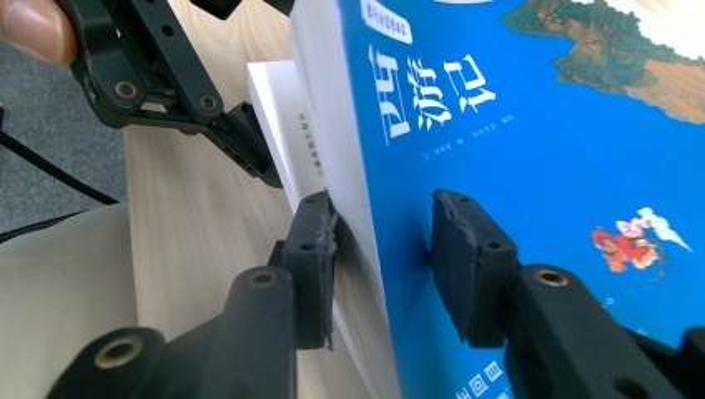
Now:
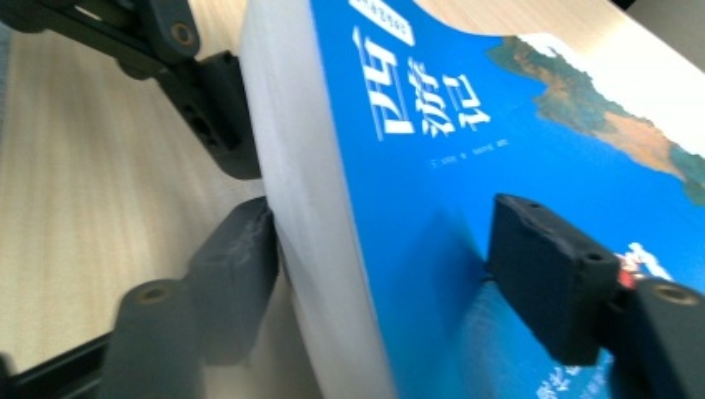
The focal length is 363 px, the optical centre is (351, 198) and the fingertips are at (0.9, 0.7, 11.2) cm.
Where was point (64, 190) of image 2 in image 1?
[167, 218]
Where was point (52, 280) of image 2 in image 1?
[169, 281]
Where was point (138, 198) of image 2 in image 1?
[214, 218]
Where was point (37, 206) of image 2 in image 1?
[154, 232]
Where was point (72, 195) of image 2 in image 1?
[173, 221]
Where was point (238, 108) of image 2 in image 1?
[259, 142]
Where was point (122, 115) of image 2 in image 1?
[196, 154]
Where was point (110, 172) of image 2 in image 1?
[194, 200]
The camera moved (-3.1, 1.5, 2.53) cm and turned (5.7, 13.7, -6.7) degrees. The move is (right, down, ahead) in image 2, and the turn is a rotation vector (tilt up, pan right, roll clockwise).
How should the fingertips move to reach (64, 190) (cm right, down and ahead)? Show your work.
In image 1: (167, 218)
Lens distortion: small
Corrected for the turn = (167, 218) rotated by (-5.7, -13.7, 6.7) degrees = (34, 230)
Shift in y = 230 - 190 = 40 px
Pixels from centre = 230 - 198 = 32 px
Depth = (focal length * move down - pixels from centre * move ahead) / shift = (363 * 1.5 - 32 * 2.53) / 40 = (544.5 - 80.96) / 40 = 463.54 / 40 = 11.6 cm
Right of the camera = (x - centre x) * depth / focal length = (64 - 351) * 11.6 / 363 = -9.2 cm
Down from the camera = (y - centre y) * depth / focal length = (190 - 198) * 11.6 / 363 = -0.3 cm
Offset = (right, down, depth) - fingertips = (-9.2, -0.3, 11.6) - (0.9, 0.7, 11.2) = (-10.1, -1.0, 0.4) cm
If I closed now, would that point be between the fingertips? no
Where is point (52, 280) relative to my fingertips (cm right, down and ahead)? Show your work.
In image 1: (169, 281)
Lens distortion: small
Corrected for the turn = (169, 281) rotated by (-5.7, -13.7, 6.7) degrees = (22, 306)
Shift in x = 22 - 52 = -30 px
Pixels from centre = 22 - 351 = -329 px
Depth = (focal length * move right - pixels from centre * move ahead) / shift = (363 * (-3.1) - (-329) * 2.53) / (-30) = (-1125.3 - (-832.37)) / (-30) = -292.93 / (-30) = 9.8 cm
Right of the camera = (x - centre x) * depth / focal length = (52 - 351) * 9.8 / 363 = -8.1 cm
Down from the camera = (y - centre y) * depth / focal length = (280 - 198) * 9.8 / 363 = 2.2 cm
Offset = (right, down, depth) - fingertips = (-8.1, 2.2, 9.8) - (0.9, 0.7, 11.2) = (-9.0, 1.5, -1.4) cm
If I closed now, would that point be between the fingertips? no
